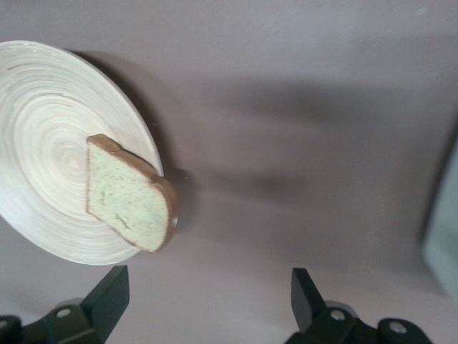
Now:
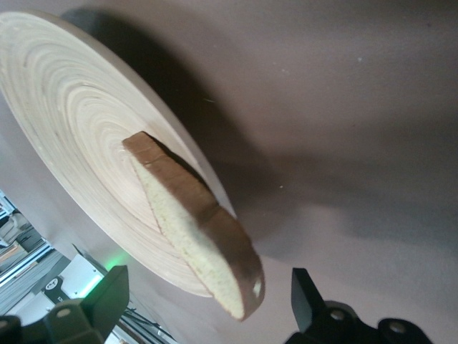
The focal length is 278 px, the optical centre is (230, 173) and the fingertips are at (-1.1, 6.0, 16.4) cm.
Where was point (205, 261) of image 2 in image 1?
[140, 213]
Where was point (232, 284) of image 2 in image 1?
[162, 218]
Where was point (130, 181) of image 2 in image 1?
[62, 173]
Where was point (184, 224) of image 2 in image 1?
[135, 187]
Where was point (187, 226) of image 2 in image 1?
[137, 188]
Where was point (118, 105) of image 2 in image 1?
[88, 114]
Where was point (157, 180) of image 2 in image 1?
[119, 160]
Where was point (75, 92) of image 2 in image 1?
[46, 98]
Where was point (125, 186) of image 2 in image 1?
[53, 177]
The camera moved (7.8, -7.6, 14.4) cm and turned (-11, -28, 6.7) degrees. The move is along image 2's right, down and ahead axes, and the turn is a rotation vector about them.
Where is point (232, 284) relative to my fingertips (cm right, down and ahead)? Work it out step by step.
In image 1: (162, 218)
Lens distortion: small
Corrected for the turn = (162, 218) rotated by (11, 28, -6.7) degrees = (303, 163)
Parallax in y = 163 - 284 = -121 px
Pixels from centre = 163 - 173 = -10 px
Depth = (focal length × move down - pixels from centre × move ahead) / parallax = (278 × (-7.6) - (-10) × 14.4) / (-121) = (-2112.8 - (-144)) / (-121) = -1968.8 / (-121) = 16.3 cm
Right of the camera = (x - centre x) × depth / focal length = (232 - 230) × 16.3 / 278 = 0.1 cm
Down from the camera = (y - centre y) × depth / focal length = (284 - 173) × 16.3 / 278 = 6.5 cm
Offset = (right, down, depth) - fingertips = (0.1, 6.5, 16.3) - (-1.1, 6.0, 16.4) = (1.2, 0.5, -0.1) cm
Between the fingers? yes
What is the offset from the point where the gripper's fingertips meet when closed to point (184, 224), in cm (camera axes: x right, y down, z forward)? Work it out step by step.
In image 1: (135, 187)
Lens distortion: small
Corrected for the turn = (135, 187) rotated by (11, 28, -6.7) degrees = (274, 136)
Parallax in x = 274 - 184 = 90 px
Pixels from centre = 274 - 230 = 44 px
Depth = (focal length × move right - pixels from centre × move ahead) / parallax = (278 × 7.8 - 44 × 14.4) / 90 = (2168.4 - 633.6) / 90 = 1534.8 / 90 = 17.1 cm
Right of the camera = (x - centre x) × depth / focal length = (184 - 230) × 17.1 / 278 = -2.8 cm
Down from the camera = (y - centre y) × depth / focal length = (224 - 173) × 17.1 / 278 = 3.1 cm
Offset = (right, down, depth) - fingertips = (-2.8, 3.1, 17.1) - (-1.1, 6.0, 16.4) = (-1.7, -2.9, 0.7) cm
Between the fingers? no
